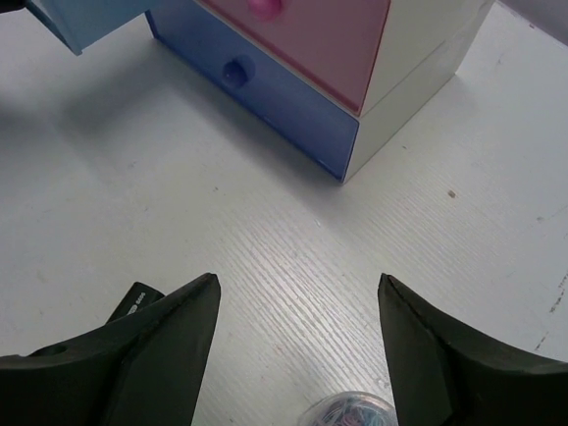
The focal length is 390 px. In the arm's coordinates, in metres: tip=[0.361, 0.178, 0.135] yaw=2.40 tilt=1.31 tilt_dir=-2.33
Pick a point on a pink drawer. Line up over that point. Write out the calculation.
Pink drawer: pixel (326, 38)
Spot straight below the gripper: (290, 338)
Gap right in the image: about 0.011 m
Gap up in the image: about 0.132 m
Image right, in the arm's axes = (cos(yaw), sin(yaw)) = (cos(2.40), sin(2.40)) = (-0.737, 0.675)
Image up, in the arm's axes = (-sin(yaw), cos(yaw)) = (-0.675, -0.737)
Move = gap right * image right + gap up * image up = 0.011 * (-0.737, 0.675) + 0.132 * (-0.675, -0.737) = (-0.097, -0.090) m
Goal = tip + move = (0.361, 0.178) + (-0.097, -0.090) = (0.264, 0.088) m
Distance to move = sqrt((-0.097)^2 + (-0.090)^2) = 0.132 m
Lined up before moving (within 0.02 m)? 0.132 >= 0.02, so no
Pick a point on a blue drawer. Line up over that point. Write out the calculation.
Blue drawer: pixel (304, 117)
Spot straight below the gripper: (290, 338)
Gap right in the image: about 0.003 m
Gap up in the image: about 0.144 m
Image right, in the arm's axes = (cos(yaw), sin(yaw)) = (cos(2.40), sin(2.40)) = (-0.737, 0.675)
Image up, in the arm's axes = (-sin(yaw), cos(yaw)) = (-0.675, -0.737)
Move = gap right * image right + gap up * image up = 0.003 * (-0.737, 0.675) + 0.144 * (-0.675, -0.737) = (-0.099, -0.104) m
Goal = tip + move = (0.361, 0.178) + (-0.099, -0.104) = (0.262, 0.074) m
Distance to move = sqrt((-0.099)^2 + (-0.104)^2) = 0.144 m
Lined up before moving (within 0.02 m)? 0.144 >= 0.02, so no
